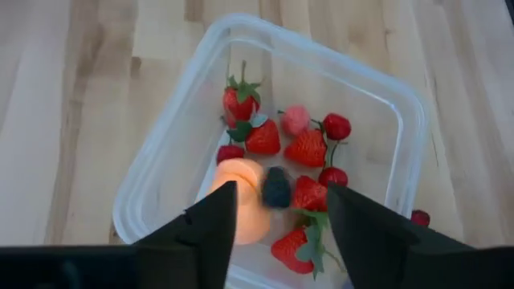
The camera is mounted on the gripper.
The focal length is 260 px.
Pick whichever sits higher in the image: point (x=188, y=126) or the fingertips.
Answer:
Point (x=188, y=126) is higher in the image.
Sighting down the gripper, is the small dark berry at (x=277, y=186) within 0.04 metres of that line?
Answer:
Yes
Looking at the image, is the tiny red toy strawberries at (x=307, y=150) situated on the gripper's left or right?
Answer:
Right, I think.
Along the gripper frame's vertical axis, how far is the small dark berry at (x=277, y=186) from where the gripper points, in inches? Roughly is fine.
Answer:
The gripper's vertical error to the small dark berry at (x=277, y=186), expressed in its own frame, is 1 inch down.
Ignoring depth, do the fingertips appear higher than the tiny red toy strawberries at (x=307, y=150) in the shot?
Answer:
No.
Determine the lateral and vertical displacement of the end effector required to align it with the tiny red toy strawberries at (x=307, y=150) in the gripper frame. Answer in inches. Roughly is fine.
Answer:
Move the gripper 1 inch right and 1 inch down.
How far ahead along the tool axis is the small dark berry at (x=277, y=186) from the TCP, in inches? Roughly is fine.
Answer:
2 inches ahead.
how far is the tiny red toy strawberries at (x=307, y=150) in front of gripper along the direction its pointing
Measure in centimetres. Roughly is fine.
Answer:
Close to 11 centimetres.
